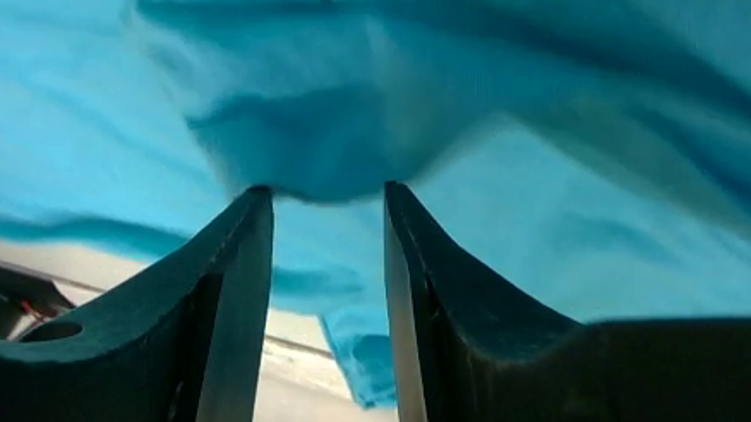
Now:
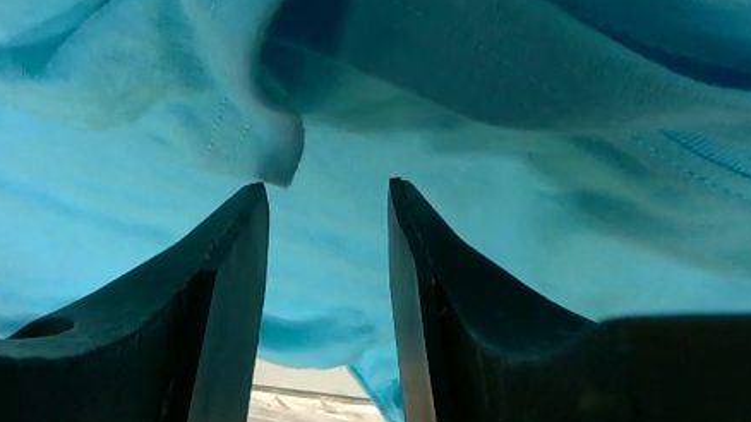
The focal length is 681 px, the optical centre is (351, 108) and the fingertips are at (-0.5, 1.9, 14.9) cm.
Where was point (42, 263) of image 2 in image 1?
[51, 173]
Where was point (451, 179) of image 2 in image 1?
[498, 182]
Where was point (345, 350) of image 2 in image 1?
[329, 303]
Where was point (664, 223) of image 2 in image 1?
[673, 257]
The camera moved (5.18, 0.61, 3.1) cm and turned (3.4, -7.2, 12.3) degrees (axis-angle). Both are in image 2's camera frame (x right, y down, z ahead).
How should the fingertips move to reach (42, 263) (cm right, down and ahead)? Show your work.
Match in image 1: (51, 173)
Lens distortion: small
Corrected for the turn = (51, 173) rotated by (-3.4, 7.2, -12.3) degrees = (169, 262)
Disparity in x = 169 − 42 = 127 px
Pixels from centre = 169 − 351 = -182 px
Depth = (focal length × move right − pixels from centre × move ahead) ÷ disparity = (681 × 5.18 − (-182) × 3.1) ÷ 127 = (3527.58 − (-564.2)) ÷ 127 = 4091.78 ÷ 127 = 32.2 cm
Right of the camera ≈ -14.8 cm
Down from the camera ≈ 7.4 cm
Offset = (right, down, depth) − fingertips = (-14.8, 7.4, 32.2) − (-0.5, 1.9, 14.9) = (-14.3, 5.5, 17.3) cm
Would the fingertips close on that exact spot? no
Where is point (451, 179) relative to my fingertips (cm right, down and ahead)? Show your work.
Match in image 1: (498, 182)
Lens distortion: small
Corrected for the turn = (498, 182) rotated by (-3.4, 7.2, -12.3) degrees = (609, 182)
Disparity in x = 609 − 451 = 158 px
Pixels from centre = 609 − 351 = 258 px
Depth = (focal length × move right − pixels from centre × move ahead) ÷ disparity = (681 × 5.18 − 258 × 3.1) ÷ 158 = (3527.58 − 799.8) ÷ 158 = 2727.78 ÷ 158 = 17.3 cm
Right of the camera = (x − centre x) × depth ÷ focal length = (451 − 351) × 17.3 ÷ 681 = 2.5 cm
Down from the camera = (y − centre y) × depth ÷ focal length = (179 − 108) × 17.3 ÷ 681 = 1.8 cm
Offset = (right, down, depth) − fingertips = (2.5, 1.8, 17.3) − (-0.5, 1.9, 14.9) = (3.0, -0.1, 2.4) cm
Would the fingertips close on that exact spot? no
